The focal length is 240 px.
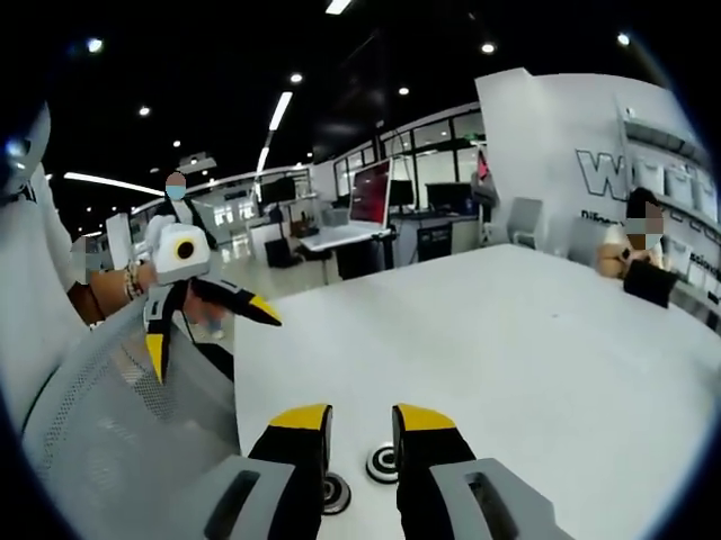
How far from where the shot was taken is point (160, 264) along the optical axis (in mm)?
197

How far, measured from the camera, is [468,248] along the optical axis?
2.251 meters

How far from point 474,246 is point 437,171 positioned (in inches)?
60.68

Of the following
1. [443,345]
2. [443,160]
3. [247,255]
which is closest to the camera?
[443,345]

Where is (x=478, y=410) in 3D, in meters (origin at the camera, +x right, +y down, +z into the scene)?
(0.136, 0.146, 0.231)

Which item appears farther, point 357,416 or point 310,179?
point 310,179

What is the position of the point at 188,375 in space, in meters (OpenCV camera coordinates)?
(-0.230, 0.117, 0.237)

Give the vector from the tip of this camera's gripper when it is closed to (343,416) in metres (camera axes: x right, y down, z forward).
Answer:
(-0.028, 0.091, 0.124)

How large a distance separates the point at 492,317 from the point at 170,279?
529 millimetres

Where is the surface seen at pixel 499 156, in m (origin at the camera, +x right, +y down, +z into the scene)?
(1.318, -1.257, 1.773)

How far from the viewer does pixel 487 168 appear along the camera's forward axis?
1889 millimetres

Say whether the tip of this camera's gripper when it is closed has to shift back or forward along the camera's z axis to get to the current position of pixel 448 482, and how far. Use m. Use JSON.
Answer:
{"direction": "back", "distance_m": 0.083}

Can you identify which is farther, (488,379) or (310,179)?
(310,179)

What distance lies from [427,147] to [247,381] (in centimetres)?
377.8

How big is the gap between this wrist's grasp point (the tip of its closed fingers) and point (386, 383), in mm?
186

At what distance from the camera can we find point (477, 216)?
7.214 feet

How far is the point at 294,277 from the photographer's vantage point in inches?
125.71

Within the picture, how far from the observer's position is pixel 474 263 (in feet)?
2.407

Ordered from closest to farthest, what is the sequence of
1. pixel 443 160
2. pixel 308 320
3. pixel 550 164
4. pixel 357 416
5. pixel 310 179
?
pixel 357 416, pixel 308 320, pixel 550 164, pixel 443 160, pixel 310 179

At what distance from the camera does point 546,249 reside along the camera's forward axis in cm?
163.2

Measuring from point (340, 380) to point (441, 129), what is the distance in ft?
11.902

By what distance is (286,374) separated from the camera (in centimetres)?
32.4

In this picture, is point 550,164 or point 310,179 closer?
point 550,164

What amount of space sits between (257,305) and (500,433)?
319mm

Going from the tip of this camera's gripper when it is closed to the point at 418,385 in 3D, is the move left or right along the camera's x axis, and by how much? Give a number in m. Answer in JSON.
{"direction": "right", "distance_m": 0.068}

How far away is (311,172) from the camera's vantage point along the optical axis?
15.058 ft

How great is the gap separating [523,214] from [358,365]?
7.128 feet
